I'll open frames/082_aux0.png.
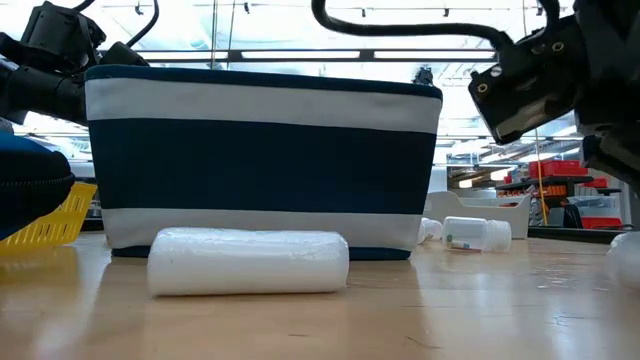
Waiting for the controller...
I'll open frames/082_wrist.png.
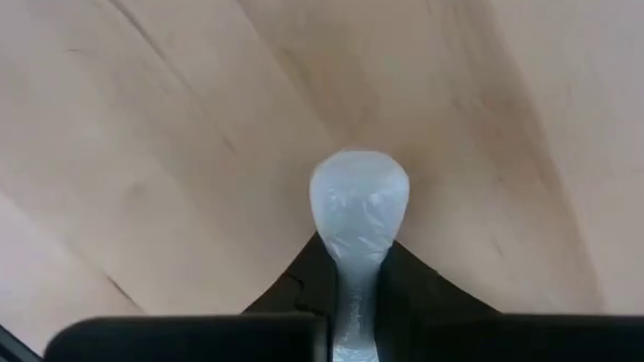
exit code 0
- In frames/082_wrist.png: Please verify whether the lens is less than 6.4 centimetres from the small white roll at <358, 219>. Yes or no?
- No
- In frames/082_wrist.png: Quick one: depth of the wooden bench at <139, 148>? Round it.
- Looks like 9 centimetres.
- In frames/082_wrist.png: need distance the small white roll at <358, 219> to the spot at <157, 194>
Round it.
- Roughly 6 centimetres in a straight line.
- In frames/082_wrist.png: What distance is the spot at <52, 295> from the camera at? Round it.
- I'd say 12 centimetres.
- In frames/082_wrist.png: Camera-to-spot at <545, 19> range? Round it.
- I'd estimate 7 centimetres.
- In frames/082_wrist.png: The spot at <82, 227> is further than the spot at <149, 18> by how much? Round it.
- 3 centimetres farther.
